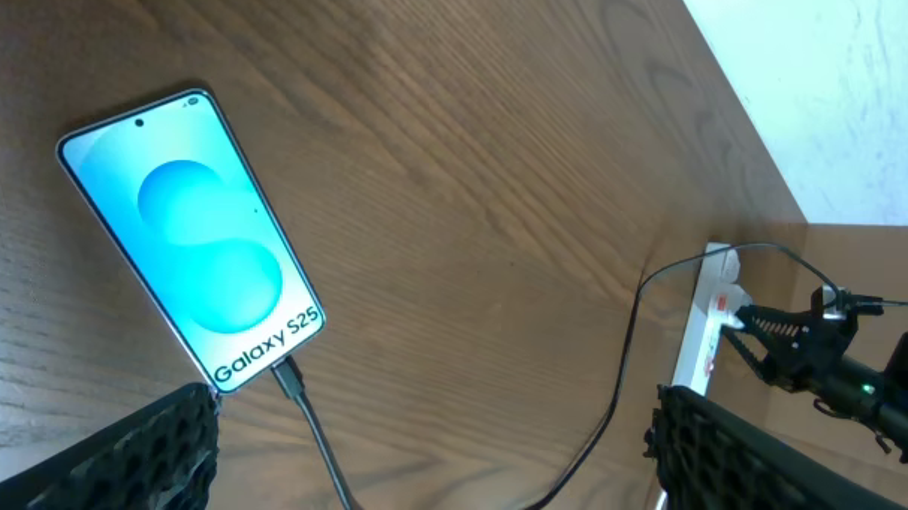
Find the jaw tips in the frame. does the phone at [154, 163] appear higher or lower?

higher

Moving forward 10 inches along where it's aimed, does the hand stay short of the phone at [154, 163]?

no

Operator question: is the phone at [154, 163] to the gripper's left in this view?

yes

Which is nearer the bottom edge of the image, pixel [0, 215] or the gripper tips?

the gripper tips

